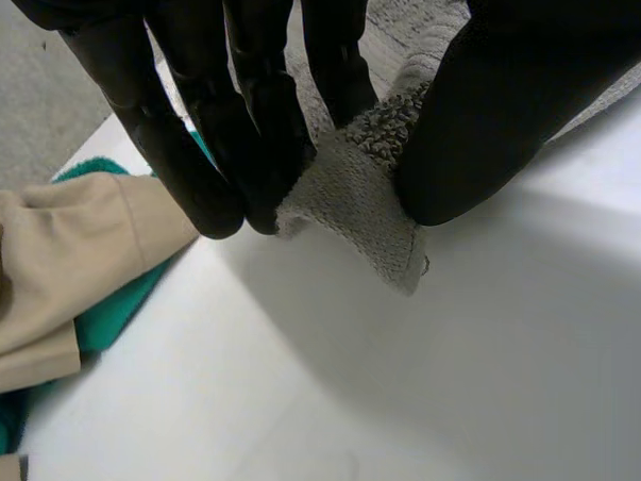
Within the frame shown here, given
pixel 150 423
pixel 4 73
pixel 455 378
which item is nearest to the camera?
pixel 455 378

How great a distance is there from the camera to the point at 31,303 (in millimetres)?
176

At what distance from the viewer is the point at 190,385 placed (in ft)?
0.504

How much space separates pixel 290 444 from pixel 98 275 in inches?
4.61

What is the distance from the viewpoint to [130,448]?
15.3 cm

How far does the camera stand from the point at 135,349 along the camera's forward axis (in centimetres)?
18.3

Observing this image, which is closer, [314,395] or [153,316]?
[314,395]

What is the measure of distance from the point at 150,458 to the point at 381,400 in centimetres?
8.8

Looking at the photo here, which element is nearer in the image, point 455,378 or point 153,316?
point 455,378

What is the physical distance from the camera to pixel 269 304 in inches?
6.09

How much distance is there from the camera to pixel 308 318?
0.143 meters

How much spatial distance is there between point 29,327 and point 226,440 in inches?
4.06

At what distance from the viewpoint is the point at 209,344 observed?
0.525ft

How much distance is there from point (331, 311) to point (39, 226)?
14.8cm

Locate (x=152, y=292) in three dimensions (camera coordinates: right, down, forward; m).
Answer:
(-0.080, 0.025, 0.199)

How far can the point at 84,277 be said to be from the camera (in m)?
0.181

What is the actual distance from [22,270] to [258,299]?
0.111 metres

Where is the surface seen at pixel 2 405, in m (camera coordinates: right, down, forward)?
(-0.151, 0.079, 0.197)

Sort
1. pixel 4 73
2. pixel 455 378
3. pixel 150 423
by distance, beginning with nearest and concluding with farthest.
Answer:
pixel 455 378
pixel 150 423
pixel 4 73

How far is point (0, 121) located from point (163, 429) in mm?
518

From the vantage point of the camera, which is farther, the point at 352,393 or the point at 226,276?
the point at 226,276

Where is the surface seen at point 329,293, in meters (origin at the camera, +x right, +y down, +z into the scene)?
(0.003, 0.018, 0.145)

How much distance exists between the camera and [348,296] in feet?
0.462
